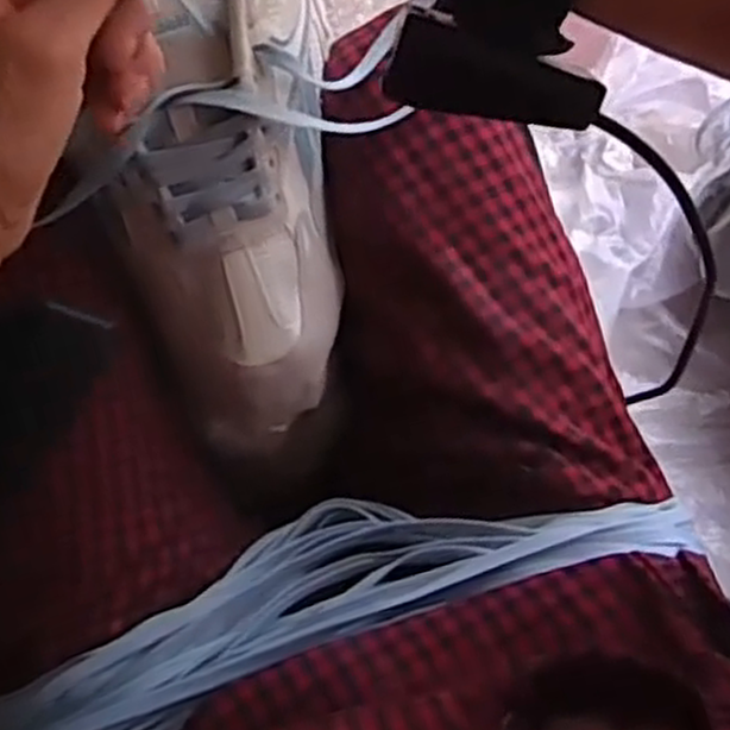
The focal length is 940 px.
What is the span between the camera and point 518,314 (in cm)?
44.0

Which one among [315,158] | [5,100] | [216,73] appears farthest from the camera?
[315,158]

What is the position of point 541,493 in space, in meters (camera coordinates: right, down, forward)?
(0.080, 0.058, 0.428)

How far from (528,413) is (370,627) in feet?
0.392

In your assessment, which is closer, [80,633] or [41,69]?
[41,69]

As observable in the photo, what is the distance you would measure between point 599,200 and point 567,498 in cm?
53.7

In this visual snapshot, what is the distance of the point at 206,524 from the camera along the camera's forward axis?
45.8cm

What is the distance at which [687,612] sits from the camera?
1.105ft

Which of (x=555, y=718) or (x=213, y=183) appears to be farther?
(x=213, y=183)

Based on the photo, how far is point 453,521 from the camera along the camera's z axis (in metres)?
0.439

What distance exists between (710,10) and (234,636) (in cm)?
30.8

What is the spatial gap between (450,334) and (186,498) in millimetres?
149

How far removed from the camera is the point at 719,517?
808 millimetres

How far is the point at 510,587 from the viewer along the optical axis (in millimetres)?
387

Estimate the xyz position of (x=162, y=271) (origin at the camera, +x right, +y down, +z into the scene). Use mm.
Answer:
(-96, -44, 447)

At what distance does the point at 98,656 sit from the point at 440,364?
7.90 inches

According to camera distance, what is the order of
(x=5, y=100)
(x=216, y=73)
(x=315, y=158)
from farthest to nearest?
(x=315, y=158), (x=216, y=73), (x=5, y=100)

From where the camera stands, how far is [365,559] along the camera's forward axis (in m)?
0.434

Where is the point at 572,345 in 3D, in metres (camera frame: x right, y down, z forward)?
(0.097, -0.009, 0.445)

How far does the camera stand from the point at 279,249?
43.5 cm

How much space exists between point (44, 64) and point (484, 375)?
232mm

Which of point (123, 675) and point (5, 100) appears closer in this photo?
point (5, 100)

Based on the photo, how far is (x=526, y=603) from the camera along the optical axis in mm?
382
